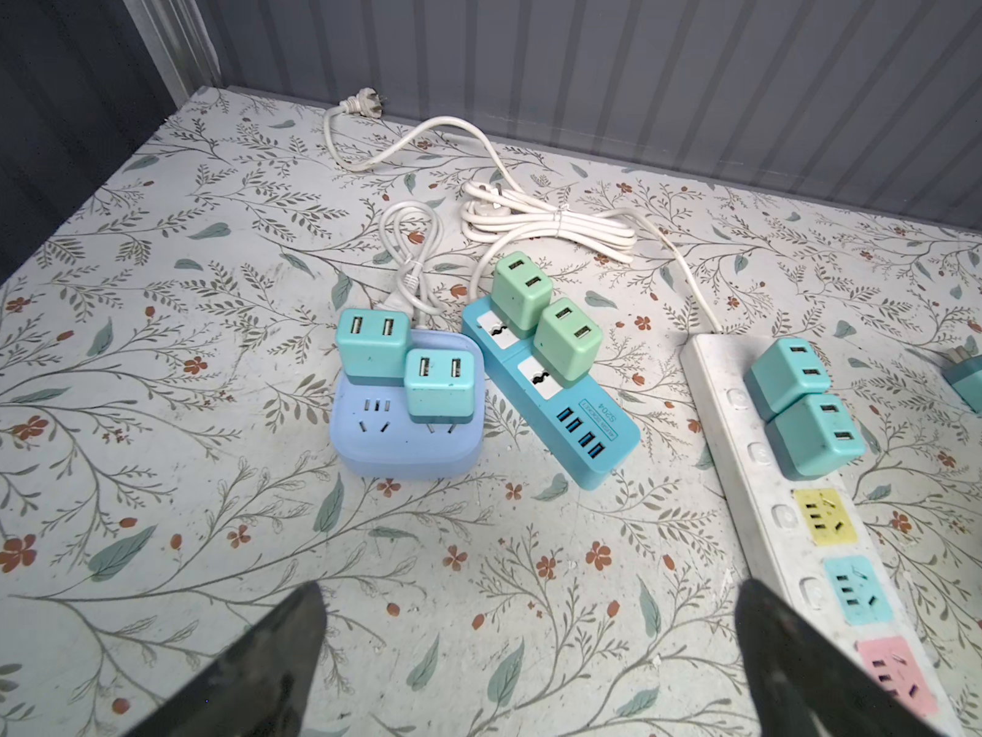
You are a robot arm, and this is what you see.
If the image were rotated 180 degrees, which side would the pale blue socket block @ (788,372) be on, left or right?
Left
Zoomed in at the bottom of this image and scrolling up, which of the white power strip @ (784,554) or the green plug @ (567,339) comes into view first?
The white power strip
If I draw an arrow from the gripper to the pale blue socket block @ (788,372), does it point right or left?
Right
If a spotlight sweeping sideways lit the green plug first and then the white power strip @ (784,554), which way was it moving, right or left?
Right
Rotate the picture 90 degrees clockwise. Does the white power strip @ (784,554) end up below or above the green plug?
Below
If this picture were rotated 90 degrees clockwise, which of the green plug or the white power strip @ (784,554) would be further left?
The white power strip
